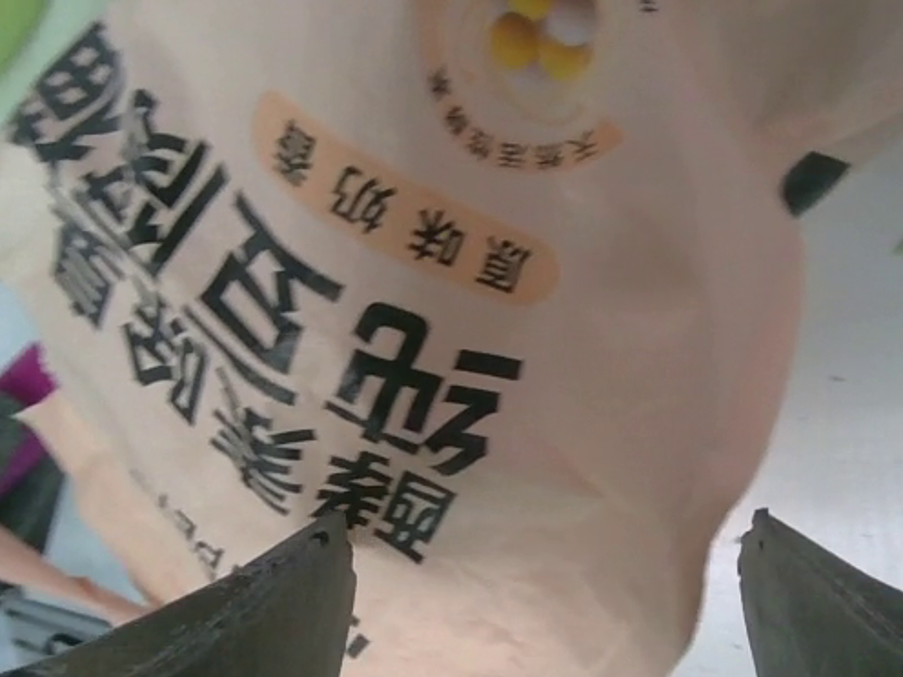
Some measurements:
From the wrist camera, does the bag near <392, 235> show up left or right of the gripper?
Left.
I need the approach-axis distance from the fingertips to the bag near <392, 235>.
About 2.0 centimeters.
